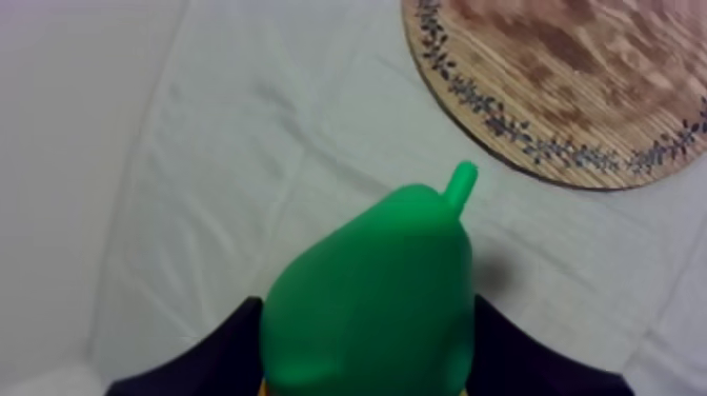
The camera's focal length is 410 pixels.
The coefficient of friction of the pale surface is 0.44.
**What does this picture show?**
It shows a green pear-shaped object between dark gripper fingers over a pale surface, with a round, patterned wooden board nearby.

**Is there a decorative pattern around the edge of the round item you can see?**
Yes, a dark leafy pattern runs around its edge.

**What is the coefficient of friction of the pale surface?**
The pale surface's coefficient of friction is 0.44.

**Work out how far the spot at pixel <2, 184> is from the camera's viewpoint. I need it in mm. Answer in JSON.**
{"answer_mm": 310}

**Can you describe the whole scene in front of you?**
A green, pear-shaped object with a short stem is at the bottom centre, between the dark fingers of my gripper. Below it is a pale, slightly creased surface that looks like cloth. At the upper right, partly out of view, is a round wooden board with a dark leafy pattern around its rim.

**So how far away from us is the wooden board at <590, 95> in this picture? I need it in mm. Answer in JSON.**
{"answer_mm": 290}

